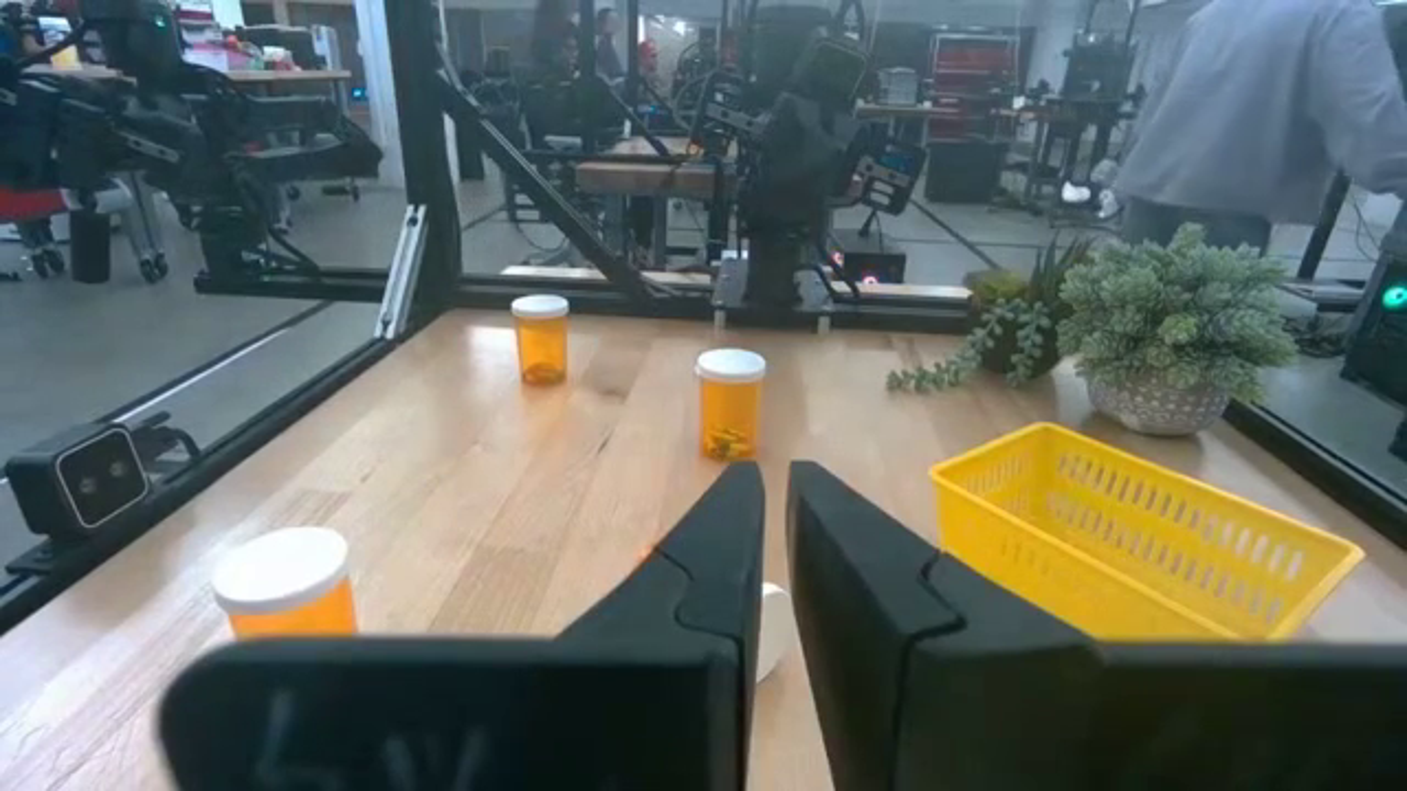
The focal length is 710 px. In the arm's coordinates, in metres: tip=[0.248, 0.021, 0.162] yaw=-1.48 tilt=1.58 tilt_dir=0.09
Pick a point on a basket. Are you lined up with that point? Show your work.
Basket: pixel (1146, 556)
Where the gripper would land if lowered straight down: below the picture
Gap right in the picture ≈ 0.230 m
Gap up in the picture ≈ 0.227 m
Picture right, in the arm's axes = (cos(yaw), sin(yaw)) = (cos(-1.48), sin(-1.48)) = (0.091, -0.996)
Picture up, in the arm's axes = (-sin(yaw), cos(yaw)) = (0.996, 0.091)
Move = gap right × picture right + gap up × picture up = 0.230 × (0.091, -0.996) + 0.227 × (0.996, 0.091) = (0.247, -0.208) m
New position = tip + move = (0.248, 0.021) + (0.247, -0.208) = (0.495, -0.187) m
Distance to move = √(0.247² + (-0.208)²) = 0.323 m
Lined up (within 0.02 m)? 0.323 ≥ 0.02, so no
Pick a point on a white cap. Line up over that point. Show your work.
White cap: pixel (280, 572)
Where the gripper would land if lowered straight down: below the picture
Gap right in the picture ≈ -0.160 m
Gap up in the picture ≈ 0.121 m
Picture right, in the arm's axes = (cos(yaw), sin(yaw)) = (cos(-1.48), sin(-1.48)) = (0.091, -0.996)
Picture up, in the arm's axes = (-sin(yaw), cos(yaw)) = (0.996, 0.091)
Move = gap right × picture right + gap up × picture up = -0.160 × (0.091, -0.996) + 0.121 × (0.996, 0.091) = (0.106, 0.170) m
New position = tip + move = (0.248, 0.021) + (0.106, 0.170) = (0.354, 0.191) m
Distance to move = √(0.106² + 0.170²) = 0.200 m
Lined up to begin with (within 0.02 m)? 0.200 ≥ 0.02, so no
